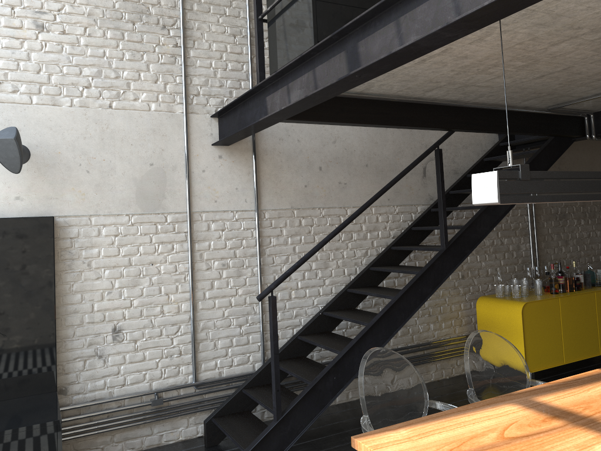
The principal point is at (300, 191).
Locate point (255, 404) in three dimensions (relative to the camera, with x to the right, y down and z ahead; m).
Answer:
(-0.34, 1.63, 3.97)

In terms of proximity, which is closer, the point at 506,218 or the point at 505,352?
the point at 505,352

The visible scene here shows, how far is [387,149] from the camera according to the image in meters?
5.01

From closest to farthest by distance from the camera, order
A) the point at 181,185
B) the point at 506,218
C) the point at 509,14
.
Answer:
the point at 509,14 → the point at 181,185 → the point at 506,218

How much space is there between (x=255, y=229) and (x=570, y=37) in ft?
8.73

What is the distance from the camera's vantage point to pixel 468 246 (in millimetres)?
4167

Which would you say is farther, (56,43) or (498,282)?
(498,282)

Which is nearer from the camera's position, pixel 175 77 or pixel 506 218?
pixel 175 77

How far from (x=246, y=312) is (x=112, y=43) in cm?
233

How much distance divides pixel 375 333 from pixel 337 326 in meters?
0.95

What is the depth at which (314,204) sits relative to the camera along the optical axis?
4.59 meters

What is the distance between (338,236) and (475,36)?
247 cm

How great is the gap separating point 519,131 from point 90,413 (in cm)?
397

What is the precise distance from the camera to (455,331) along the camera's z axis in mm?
5234

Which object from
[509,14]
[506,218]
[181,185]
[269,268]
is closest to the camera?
[509,14]

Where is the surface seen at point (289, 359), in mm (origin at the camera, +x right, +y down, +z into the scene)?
(-86, 1322, 4104)

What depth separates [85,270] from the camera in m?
3.70

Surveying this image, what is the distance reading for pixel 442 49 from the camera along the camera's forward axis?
276 centimetres

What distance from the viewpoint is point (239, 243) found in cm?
425

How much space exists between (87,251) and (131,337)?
707mm

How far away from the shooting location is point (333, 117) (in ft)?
11.6

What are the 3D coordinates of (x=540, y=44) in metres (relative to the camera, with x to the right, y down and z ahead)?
(1.28, -0.78, 2.76)

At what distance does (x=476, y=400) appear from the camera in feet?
8.45
